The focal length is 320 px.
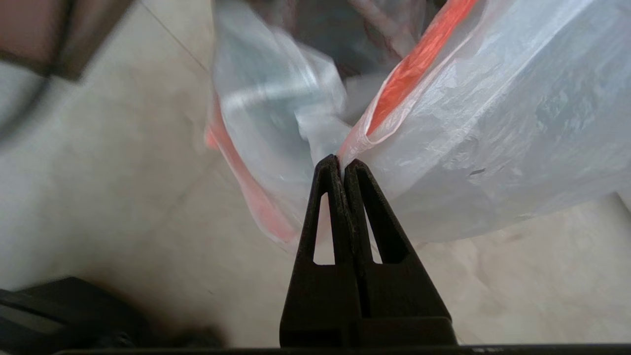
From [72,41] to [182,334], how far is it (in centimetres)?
52.2

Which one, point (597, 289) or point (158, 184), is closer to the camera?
point (597, 289)

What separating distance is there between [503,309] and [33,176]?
82.3cm

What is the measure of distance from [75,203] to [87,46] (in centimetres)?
28.0

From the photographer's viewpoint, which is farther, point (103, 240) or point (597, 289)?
point (103, 240)

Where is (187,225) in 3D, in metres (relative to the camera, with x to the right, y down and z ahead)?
(-0.210, 0.078, 0.517)

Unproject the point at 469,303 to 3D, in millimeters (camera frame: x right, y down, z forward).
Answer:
(208, 170, 422)

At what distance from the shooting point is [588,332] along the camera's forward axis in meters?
0.388

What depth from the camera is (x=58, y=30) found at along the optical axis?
49.6 cm

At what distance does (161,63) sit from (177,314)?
42.3 cm

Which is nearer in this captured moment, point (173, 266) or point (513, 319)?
point (513, 319)

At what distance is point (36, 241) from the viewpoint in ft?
1.939

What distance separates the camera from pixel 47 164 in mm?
586

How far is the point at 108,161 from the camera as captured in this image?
554mm

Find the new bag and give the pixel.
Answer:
(492,124)

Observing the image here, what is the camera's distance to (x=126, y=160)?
1.787ft

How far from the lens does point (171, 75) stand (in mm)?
522

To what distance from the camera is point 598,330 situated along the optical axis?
0.385 meters
